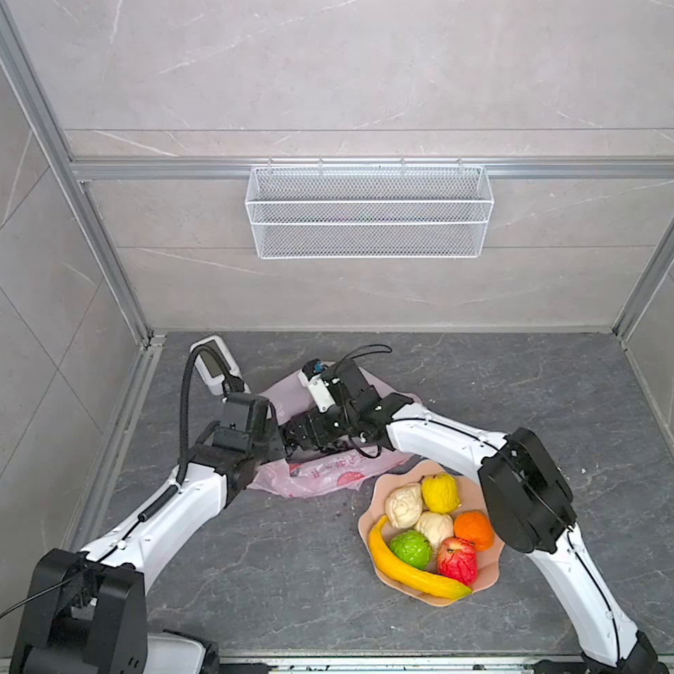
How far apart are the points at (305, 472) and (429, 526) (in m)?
0.232
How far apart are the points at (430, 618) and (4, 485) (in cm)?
71.1
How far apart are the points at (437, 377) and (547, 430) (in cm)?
26.0
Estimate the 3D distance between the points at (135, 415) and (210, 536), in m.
0.350
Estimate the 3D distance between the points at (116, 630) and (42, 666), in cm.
7.7
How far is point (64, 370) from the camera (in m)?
0.946
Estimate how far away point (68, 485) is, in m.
0.967
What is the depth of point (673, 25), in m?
0.780
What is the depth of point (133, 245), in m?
1.085
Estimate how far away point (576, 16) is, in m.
0.773
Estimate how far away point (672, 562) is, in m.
0.879
